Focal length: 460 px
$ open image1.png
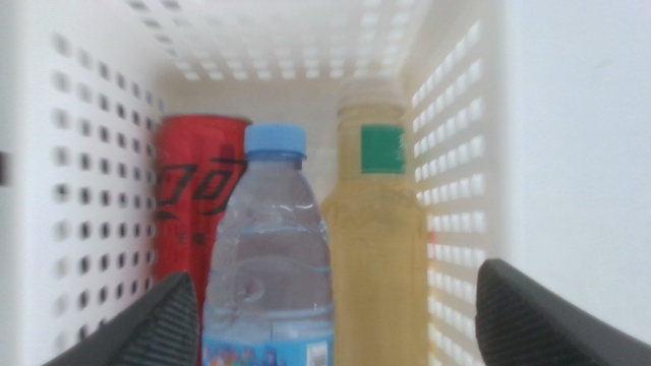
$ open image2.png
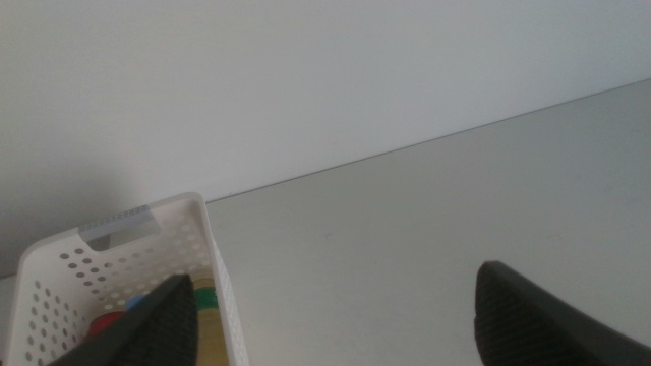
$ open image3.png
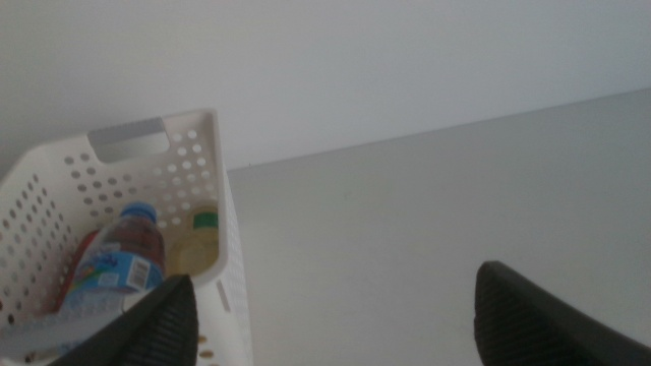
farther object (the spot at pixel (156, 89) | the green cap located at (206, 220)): the spot at pixel (156, 89)
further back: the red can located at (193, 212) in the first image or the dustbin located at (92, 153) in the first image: the red can
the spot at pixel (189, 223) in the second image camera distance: 49.5 cm
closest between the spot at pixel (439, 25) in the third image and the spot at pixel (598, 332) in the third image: the spot at pixel (598, 332) in the third image
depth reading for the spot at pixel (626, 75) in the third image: 64.0 cm
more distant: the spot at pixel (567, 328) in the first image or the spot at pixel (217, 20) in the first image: the spot at pixel (217, 20) in the first image
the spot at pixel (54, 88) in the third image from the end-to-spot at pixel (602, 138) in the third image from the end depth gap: 11.8 cm
